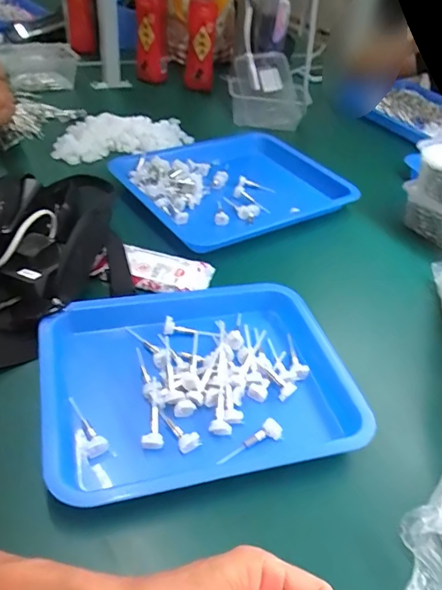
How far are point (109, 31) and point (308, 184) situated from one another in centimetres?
52.0

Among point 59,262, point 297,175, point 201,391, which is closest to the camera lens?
point 201,391

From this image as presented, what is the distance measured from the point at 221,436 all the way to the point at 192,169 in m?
0.487

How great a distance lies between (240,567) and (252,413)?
0.618ft

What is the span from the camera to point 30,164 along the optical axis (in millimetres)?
766

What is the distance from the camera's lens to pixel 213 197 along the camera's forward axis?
725 millimetres

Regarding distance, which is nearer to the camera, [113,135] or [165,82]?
[113,135]

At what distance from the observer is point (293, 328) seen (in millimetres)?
511

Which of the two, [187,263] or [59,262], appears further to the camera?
[187,263]

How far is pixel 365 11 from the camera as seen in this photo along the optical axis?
1451 millimetres

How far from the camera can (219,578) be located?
0.227 meters

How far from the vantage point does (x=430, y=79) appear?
4.458ft

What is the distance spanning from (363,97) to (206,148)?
3.218 ft

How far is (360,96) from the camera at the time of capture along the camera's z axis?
1.594 meters

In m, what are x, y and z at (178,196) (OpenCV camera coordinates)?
(-0.064, -0.146, 0.702)

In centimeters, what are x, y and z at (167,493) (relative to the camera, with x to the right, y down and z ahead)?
(-4.1, 15.2, 33.5)

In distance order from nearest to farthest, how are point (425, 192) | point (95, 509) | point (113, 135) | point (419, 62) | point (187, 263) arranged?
point (95, 509) < point (187, 263) < point (425, 192) < point (113, 135) < point (419, 62)

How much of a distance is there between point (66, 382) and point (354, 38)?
1487 millimetres

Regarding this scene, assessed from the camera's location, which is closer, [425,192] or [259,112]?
[425,192]

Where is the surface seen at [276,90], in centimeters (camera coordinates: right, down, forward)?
(12.3, -45.1, 106.1)

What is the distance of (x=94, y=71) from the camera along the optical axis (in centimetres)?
107.7

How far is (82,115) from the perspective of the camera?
91.0 cm

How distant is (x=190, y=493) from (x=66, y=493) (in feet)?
0.305
